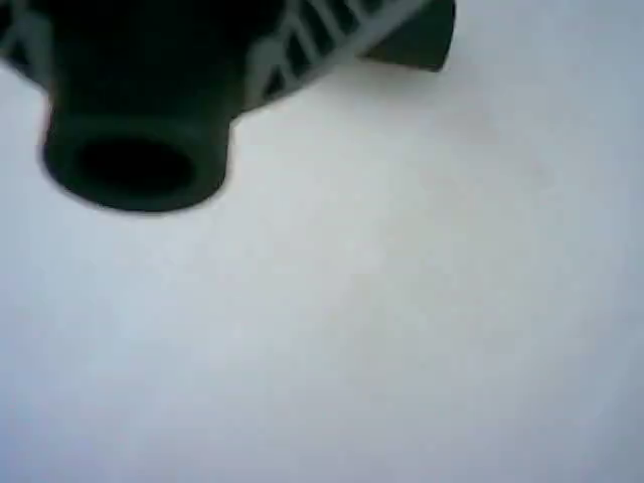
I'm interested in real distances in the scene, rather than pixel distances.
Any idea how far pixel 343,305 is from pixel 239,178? About 90 mm
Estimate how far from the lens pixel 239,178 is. About 241 mm
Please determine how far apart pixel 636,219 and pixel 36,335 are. About 338 mm
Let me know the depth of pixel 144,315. About 252 mm
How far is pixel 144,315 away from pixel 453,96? About 203 mm
